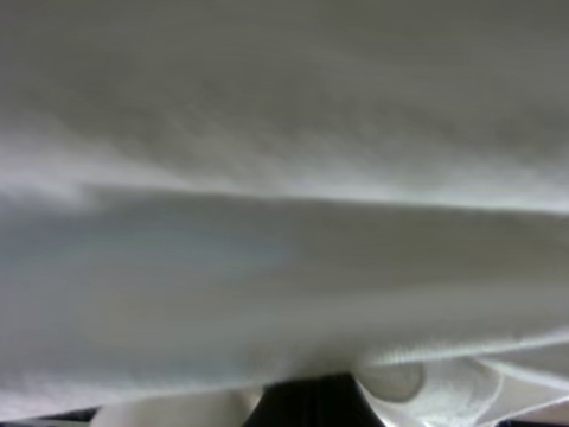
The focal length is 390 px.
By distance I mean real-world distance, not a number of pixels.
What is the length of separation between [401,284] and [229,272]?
3.6 cm

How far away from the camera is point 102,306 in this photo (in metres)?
0.08

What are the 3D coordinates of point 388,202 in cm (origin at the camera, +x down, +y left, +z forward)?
(-0.2, -1.9, 7.0)

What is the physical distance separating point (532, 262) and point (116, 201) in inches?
3.31

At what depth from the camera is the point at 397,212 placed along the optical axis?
7.2 centimetres

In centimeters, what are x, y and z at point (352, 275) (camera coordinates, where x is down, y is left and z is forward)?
(1.3, -1.4, 7.8)

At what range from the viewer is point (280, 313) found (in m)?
0.08

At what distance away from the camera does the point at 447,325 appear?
0.275ft

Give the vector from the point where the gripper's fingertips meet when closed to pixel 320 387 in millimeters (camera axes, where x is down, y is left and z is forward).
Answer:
(-4, 1, -29)

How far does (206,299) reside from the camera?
0.08 metres

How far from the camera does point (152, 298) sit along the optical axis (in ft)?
0.26

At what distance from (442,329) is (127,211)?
70mm

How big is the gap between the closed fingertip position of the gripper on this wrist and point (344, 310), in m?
0.02

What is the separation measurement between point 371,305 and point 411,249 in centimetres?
1.5

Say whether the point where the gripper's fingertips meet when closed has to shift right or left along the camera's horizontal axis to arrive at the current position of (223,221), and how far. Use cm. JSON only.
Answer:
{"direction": "left", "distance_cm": 1.8}

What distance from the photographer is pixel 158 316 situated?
8.0cm

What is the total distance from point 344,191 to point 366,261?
17mm

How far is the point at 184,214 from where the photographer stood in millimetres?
71

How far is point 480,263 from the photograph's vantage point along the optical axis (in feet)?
0.26

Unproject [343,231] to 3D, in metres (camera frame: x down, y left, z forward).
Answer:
(0.004, -0.011, 0.073)
